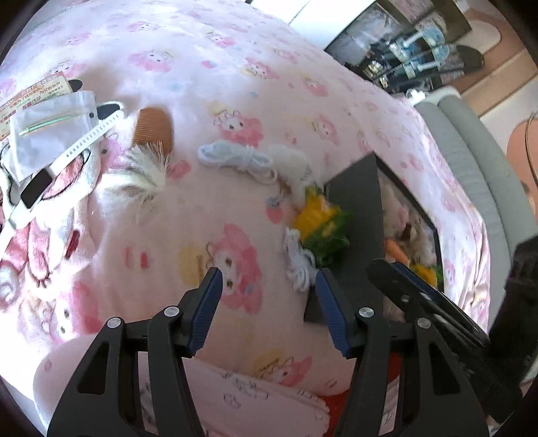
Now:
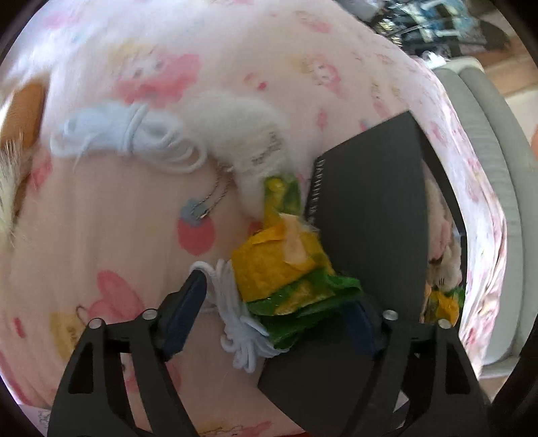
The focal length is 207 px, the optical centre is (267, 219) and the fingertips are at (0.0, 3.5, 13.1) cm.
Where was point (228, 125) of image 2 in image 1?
[288, 162]
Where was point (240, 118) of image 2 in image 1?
[293, 159]
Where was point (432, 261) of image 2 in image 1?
[400, 237]
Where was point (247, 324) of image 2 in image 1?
[304, 253]
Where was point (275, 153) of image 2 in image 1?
[309, 176]
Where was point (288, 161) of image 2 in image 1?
[314, 181]
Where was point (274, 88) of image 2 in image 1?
[300, 142]
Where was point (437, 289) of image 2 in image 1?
[415, 263]
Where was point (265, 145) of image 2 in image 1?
[304, 172]
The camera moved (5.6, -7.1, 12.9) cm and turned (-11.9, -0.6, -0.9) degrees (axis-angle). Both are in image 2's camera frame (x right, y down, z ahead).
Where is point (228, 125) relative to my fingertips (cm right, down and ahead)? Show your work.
Same point in image 1: (288, 162)
Lens distortion: too large to triangulate
Depth ≈ 11.5 cm
Right of the camera ≈ -2.4 cm
Down from the camera ≈ -5.7 cm
Offset = (right, down, depth) - fingertips = (-2.4, -5.7, 11.5) - (0.0, 3.5, 13.1) = (-2.4, -9.2, -1.6) cm
Would closing now pinch that exact spot? no
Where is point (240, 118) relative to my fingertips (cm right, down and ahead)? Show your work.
Same point in image 1: (293, 159)
Lens distortion: too large to triangulate
Depth ≈ 11.6 cm
Right of the camera ≈ -1.6 cm
Down from the camera ≈ -6.2 cm
Offset = (right, down, depth) - fingertips = (-1.6, -6.2, 11.6) - (0.0, 3.5, 13.1) = (-1.6, -9.7, -1.5) cm
Would closing now pinch that exact spot? no
